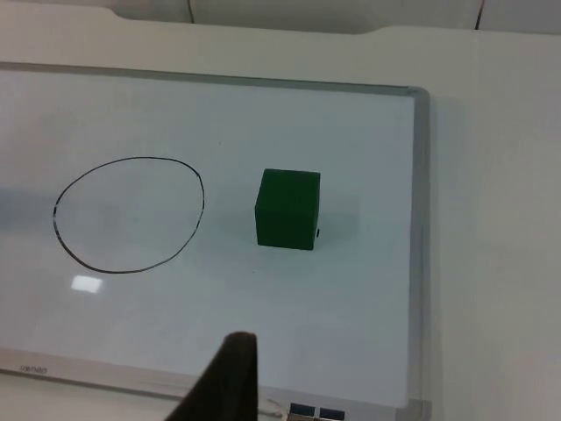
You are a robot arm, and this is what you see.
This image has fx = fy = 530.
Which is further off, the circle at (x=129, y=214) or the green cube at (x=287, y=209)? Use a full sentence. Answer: Comparing the circle at (x=129, y=214) with the green cube at (x=287, y=209), the object at greater depth is the circle.
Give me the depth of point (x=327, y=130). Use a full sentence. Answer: The distance from the camera to point (x=327, y=130) is 565 mm.
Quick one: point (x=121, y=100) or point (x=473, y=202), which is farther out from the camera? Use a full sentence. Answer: Out of point (x=473, y=202) and point (x=121, y=100), the one further from the camera is point (x=121, y=100).
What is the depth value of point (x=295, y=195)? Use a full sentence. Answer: The z-distance from the camera to point (x=295, y=195) is 435 mm.
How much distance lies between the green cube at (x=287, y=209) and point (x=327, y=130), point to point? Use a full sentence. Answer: Measured in 3D, the distance from the green cube at (x=287, y=209) to point (x=327, y=130) is 170 mm.
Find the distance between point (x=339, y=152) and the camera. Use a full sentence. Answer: The range from the camera to point (x=339, y=152) is 542 mm.
